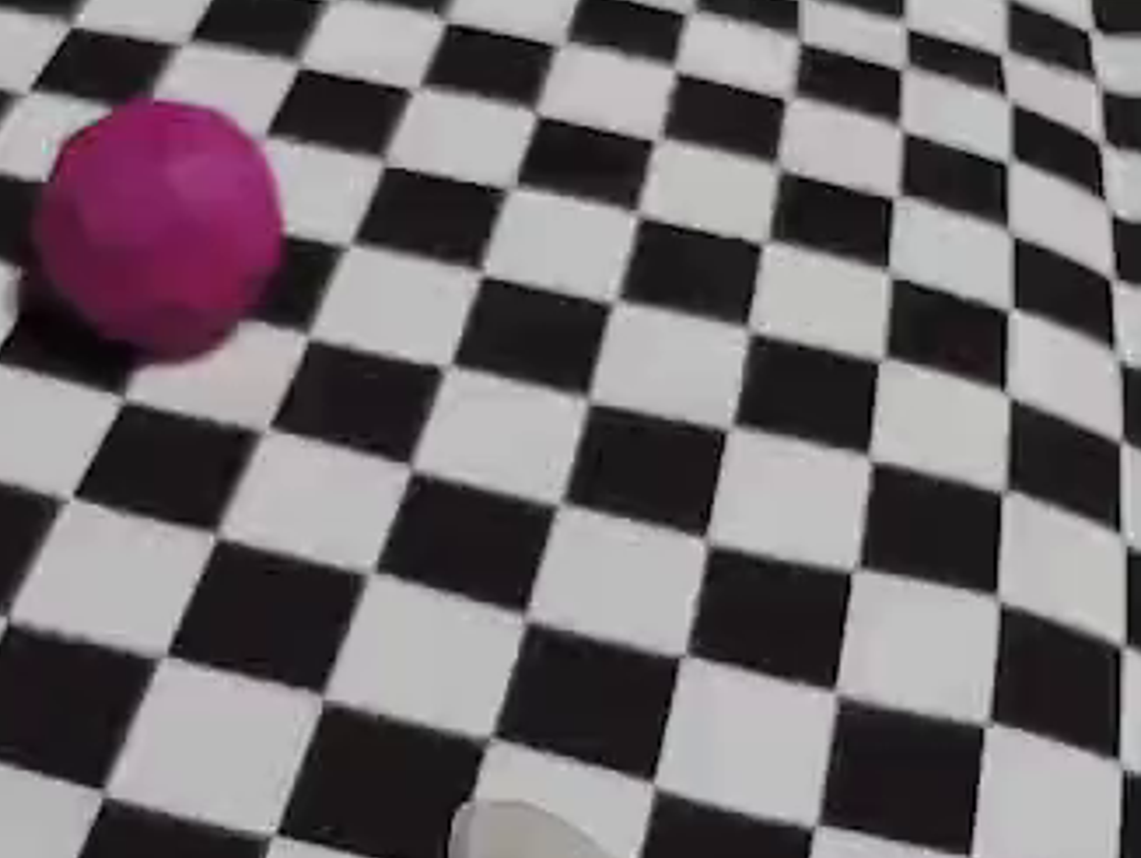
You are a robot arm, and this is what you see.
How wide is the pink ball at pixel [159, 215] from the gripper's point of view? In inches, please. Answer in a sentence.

Width-wise, the pink ball at pixel [159, 215] comes in at 1.2in.

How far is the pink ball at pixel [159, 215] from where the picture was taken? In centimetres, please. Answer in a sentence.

Along the camera's viewing axis, the pink ball at pixel [159, 215] is 24.5cm out.

